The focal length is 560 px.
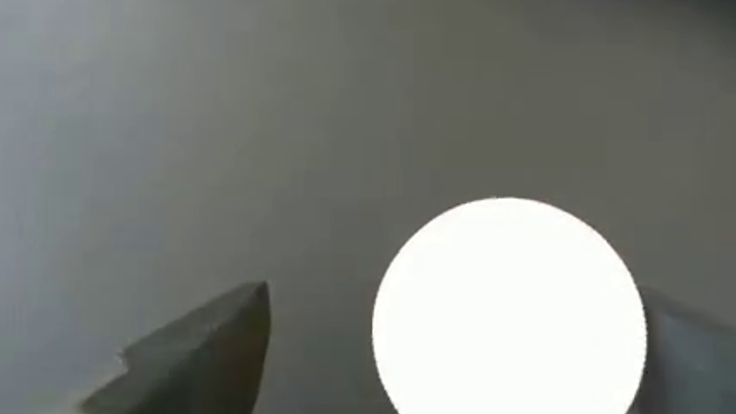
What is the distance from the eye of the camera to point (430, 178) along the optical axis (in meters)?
0.19

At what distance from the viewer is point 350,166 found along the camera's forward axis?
19.1 cm

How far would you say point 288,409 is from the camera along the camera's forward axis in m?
0.17

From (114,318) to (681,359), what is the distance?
164 mm

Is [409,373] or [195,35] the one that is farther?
[195,35]

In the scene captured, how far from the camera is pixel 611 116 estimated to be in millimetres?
187

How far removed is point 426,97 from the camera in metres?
0.20

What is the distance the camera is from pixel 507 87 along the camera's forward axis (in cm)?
19.4

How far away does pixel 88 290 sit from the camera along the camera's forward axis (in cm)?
18.6

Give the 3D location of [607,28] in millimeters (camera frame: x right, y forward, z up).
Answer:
(86, 196, 64)

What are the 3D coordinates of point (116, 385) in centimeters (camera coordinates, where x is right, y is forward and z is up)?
(-2.9, 6.6, -2.1)

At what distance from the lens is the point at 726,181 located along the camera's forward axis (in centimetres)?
17.7

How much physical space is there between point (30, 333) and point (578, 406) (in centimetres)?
17.1

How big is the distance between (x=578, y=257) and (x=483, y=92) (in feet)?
0.35

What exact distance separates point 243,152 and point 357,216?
1.84 inches

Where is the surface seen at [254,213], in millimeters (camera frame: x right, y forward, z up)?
(-38, 189, -2)

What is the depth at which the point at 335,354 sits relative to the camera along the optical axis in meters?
0.17

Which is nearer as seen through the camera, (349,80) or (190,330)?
(190,330)

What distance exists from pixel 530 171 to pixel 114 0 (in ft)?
0.56
